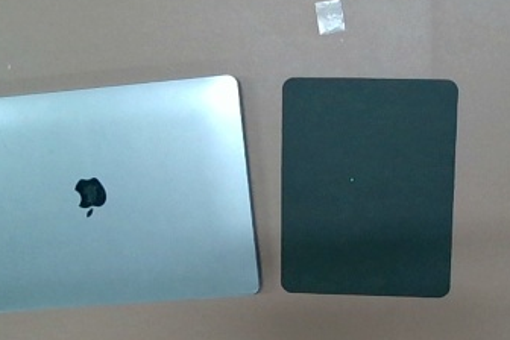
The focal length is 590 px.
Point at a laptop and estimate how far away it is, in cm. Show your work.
Position in the image: (91, 195)
Opposite edges: (85, 90), (106, 305)
Size in the image = sqrt((106 - 85)**2 + (305 - 90)**2) = 216 px
Physical size ~ 21.2 cm
Depth = focal length * physical size / size in the image = 590 * 21.2 / 216 = 57.9 cm
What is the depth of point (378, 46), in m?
0.548
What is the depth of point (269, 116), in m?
0.562
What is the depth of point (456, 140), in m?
0.554
